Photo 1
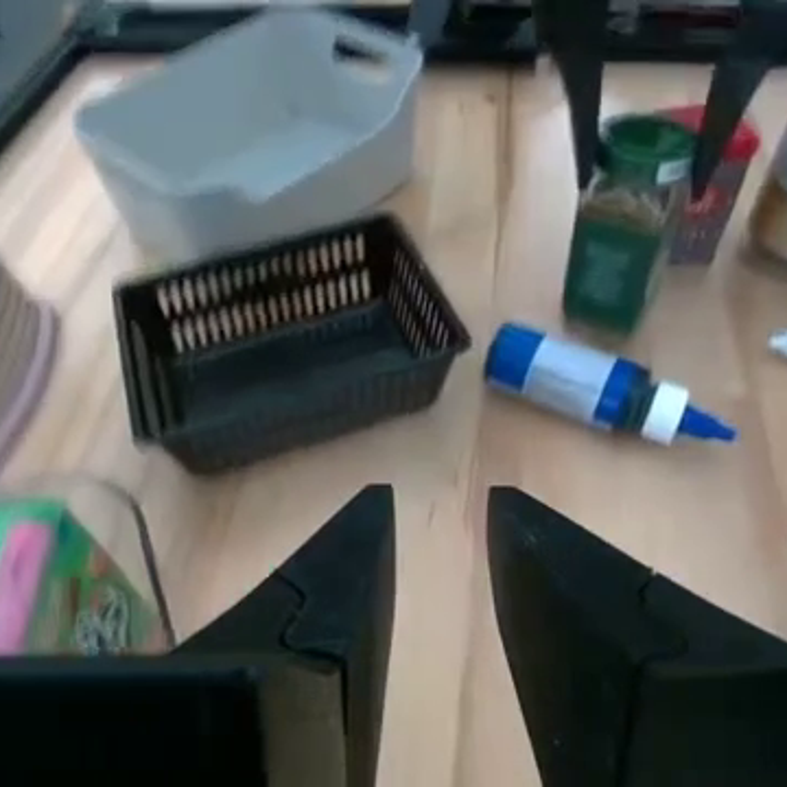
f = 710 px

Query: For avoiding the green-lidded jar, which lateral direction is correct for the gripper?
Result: left
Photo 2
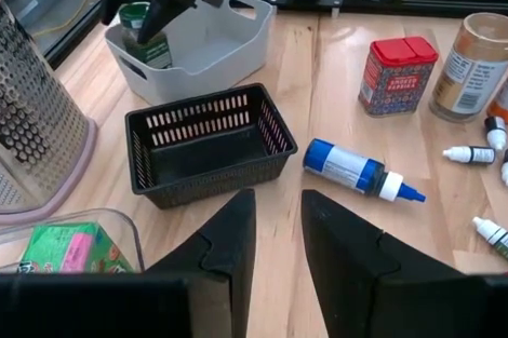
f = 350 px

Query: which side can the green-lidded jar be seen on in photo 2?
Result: left
